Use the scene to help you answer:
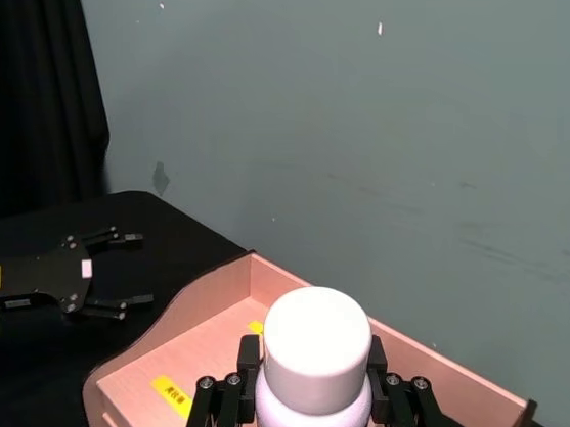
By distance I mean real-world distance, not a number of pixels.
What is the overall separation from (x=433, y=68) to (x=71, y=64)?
811mm

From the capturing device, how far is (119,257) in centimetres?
65.6

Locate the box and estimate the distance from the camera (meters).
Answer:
[214,334], 0.386 meters

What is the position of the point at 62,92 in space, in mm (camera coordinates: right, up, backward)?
(-491, 269, -900)

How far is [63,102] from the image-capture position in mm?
909

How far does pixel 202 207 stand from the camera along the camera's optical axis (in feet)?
2.569

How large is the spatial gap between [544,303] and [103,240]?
0.449 meters

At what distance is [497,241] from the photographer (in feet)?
1.344

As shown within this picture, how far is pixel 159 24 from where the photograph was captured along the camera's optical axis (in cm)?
71.6

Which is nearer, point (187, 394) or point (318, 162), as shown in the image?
point (187, 394)

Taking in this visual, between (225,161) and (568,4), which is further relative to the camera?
(225,161)

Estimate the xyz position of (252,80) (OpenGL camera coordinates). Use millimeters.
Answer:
(-48, 196, -595)

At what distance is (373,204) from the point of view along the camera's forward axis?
50.5 cm

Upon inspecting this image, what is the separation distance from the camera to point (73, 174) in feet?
3.187

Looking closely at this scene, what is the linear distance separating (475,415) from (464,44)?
1.072 ft

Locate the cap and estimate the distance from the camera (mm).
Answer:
(315, 338), 124 mm

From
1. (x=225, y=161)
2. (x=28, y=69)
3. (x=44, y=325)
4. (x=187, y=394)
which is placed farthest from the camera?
(x=28, y=69)

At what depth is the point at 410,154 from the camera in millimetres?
452

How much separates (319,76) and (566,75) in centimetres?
26.7
